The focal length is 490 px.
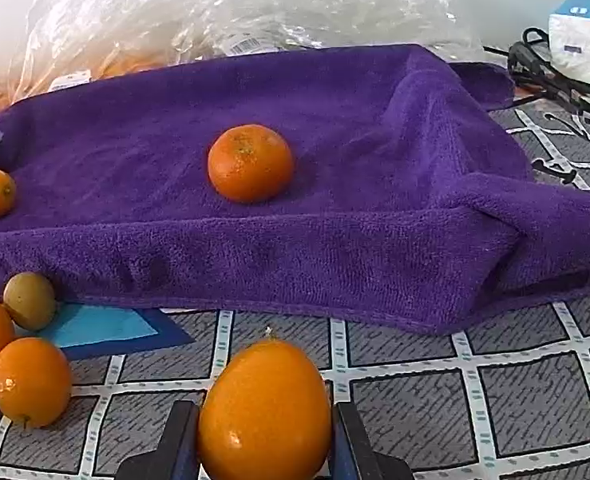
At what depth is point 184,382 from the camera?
0.537 feet

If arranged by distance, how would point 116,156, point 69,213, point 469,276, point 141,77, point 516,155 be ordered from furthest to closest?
point 141,77 → point 116,156 → point 69,213 → point 516,155 → point 469,276

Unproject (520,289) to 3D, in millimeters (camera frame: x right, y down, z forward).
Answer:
(82, 16, 166)

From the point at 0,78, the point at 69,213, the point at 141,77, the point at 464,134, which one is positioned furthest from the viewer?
the point at 0,78

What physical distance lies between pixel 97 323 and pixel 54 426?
51mm

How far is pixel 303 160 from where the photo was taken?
0.26 m

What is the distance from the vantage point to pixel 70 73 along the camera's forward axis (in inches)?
16.40

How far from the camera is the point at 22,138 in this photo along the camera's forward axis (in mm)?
348

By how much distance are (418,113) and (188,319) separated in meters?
0.16

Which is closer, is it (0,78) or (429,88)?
(429,88)

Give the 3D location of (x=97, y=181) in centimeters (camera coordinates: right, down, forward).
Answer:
(-12.1, -3.8, 28.6)

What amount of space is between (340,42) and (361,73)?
6.4 cm

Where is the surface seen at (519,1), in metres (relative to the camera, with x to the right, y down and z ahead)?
(0.241, -0.260, 0.445)

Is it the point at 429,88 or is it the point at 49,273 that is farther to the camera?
the point at 429,88

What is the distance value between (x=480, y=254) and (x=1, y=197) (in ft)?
0.88

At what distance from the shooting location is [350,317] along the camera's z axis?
0.574 ft

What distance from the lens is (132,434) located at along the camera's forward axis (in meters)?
0.15

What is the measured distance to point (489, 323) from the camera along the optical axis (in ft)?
0.55

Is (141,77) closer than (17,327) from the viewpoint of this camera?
No

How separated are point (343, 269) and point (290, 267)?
0.75 inches

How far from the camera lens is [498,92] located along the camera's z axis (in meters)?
0.30

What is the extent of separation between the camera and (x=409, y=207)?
0.21 m

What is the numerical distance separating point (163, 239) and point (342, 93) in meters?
0.20
